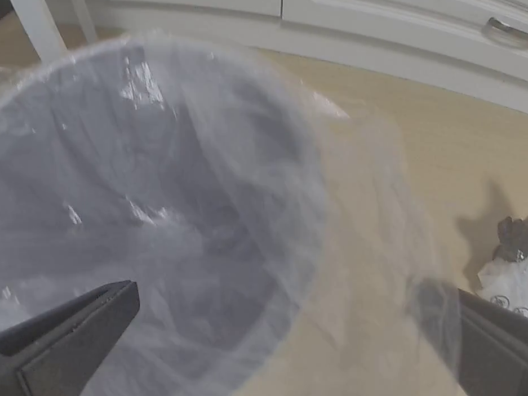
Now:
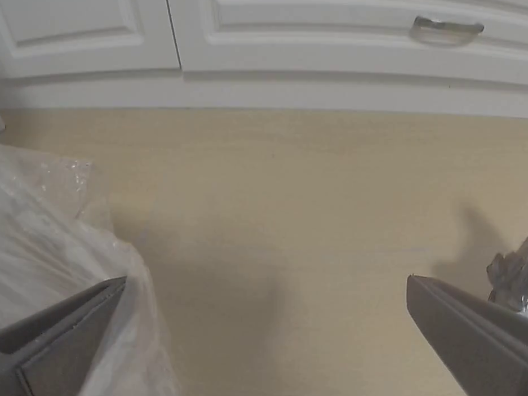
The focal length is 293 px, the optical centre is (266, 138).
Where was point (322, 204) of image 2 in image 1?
[383, 152]
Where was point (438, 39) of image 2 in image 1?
[504, 40]
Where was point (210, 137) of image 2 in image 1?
[296, 80]
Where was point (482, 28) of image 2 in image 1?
out of view
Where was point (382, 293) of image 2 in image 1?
[417, 227]
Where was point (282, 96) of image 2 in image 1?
[362, 57]
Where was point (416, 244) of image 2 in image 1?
[448, 199]
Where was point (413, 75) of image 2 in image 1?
[476, 64]
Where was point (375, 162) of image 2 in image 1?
[429, 129]
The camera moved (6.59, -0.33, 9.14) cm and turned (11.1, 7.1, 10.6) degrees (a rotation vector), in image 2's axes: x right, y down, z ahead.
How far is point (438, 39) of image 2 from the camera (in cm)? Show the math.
Same point in image 1: (504, 40)
Lens distortion: too large to triangulate
Depth: about 37.9 cm
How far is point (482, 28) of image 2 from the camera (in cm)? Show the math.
Same point in image 1: out of view, so can't triangulate
Depth: about 35.0 cm
